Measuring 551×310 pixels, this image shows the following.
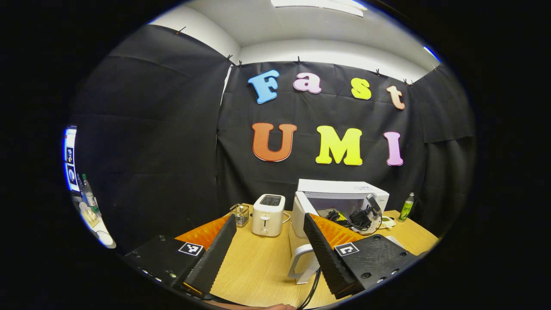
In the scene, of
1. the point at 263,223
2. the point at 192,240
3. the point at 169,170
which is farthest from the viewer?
the point at 169,170

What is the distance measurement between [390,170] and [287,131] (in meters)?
0.828

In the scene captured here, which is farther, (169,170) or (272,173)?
(272,173)

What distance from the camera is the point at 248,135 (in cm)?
94.9

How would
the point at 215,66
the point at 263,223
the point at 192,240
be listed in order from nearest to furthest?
the point at 192,240 → the point at 263,223 → the point at 215,66

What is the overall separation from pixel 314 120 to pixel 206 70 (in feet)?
2.913

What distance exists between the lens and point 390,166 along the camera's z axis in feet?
2.409

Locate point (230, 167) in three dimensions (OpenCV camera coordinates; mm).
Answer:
(-318, 88, 963)

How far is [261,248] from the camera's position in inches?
15.77

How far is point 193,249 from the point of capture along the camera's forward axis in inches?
2.26

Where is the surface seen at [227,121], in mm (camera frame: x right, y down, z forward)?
(-350, -304, 957)

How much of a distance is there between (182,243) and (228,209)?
1052mm

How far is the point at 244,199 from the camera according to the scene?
981 millimetres

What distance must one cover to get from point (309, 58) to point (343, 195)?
50.50 inches

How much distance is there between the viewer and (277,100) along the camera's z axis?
93.7cm

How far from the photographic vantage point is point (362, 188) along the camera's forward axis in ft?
1.642

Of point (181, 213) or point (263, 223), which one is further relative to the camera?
point (181, 213)

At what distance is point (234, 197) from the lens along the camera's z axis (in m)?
0.973

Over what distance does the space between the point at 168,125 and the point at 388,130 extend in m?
1.464

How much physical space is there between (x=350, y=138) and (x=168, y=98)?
1.189 m

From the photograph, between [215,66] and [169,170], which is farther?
[215,66]

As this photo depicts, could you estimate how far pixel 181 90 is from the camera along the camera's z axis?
60.0 cm

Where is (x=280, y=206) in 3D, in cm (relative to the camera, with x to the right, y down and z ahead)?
(2.3, 22.3, 52.2)
